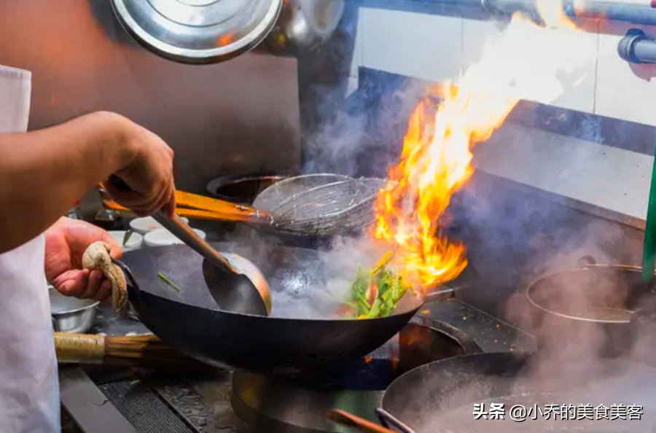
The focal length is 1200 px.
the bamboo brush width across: 4 cm
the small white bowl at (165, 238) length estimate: 11 cm
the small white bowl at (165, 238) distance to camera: 216 cm
